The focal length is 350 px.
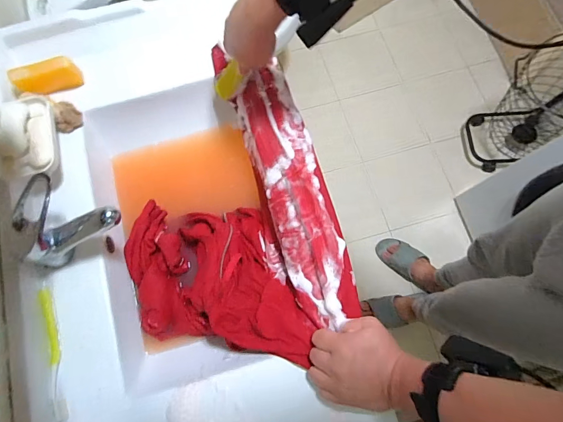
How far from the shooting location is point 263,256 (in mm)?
562

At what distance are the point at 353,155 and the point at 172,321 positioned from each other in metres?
1.136

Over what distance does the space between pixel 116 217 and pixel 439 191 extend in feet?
4.444

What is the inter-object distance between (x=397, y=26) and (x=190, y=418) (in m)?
1.640

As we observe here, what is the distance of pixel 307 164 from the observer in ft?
1.782

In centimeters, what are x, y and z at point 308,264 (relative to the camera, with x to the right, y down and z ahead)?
(3.7, 7.7, 50.9)

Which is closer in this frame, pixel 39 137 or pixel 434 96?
pixel 39 137

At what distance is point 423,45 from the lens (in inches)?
61.61

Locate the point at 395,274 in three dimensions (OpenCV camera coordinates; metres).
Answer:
(0.424, 0.237, 1.345)

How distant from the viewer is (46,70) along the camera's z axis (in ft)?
1.791

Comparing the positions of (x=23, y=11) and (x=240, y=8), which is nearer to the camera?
(x=240, y=8)

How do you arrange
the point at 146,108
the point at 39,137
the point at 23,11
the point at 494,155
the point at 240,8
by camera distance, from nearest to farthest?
the point at 240,8 < the point at 39,137 < the point at 146,108 < the point at 23,11 < the point at 494,155

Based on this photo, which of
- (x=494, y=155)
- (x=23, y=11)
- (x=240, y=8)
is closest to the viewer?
(x=240, y=8)

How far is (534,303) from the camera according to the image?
670mm

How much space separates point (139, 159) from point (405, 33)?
4.540 ft

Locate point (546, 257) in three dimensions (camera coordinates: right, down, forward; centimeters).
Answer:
(42.5, 7.4, 59.4)

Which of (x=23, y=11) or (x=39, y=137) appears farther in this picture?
(x=23, y=11)

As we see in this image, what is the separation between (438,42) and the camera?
61.50 inches

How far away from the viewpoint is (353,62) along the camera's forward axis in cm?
154.0

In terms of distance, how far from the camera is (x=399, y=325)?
4.233 feet

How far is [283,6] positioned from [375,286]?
1.115 m

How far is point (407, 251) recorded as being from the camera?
1.328 m

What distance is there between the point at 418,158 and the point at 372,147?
7.76 inches
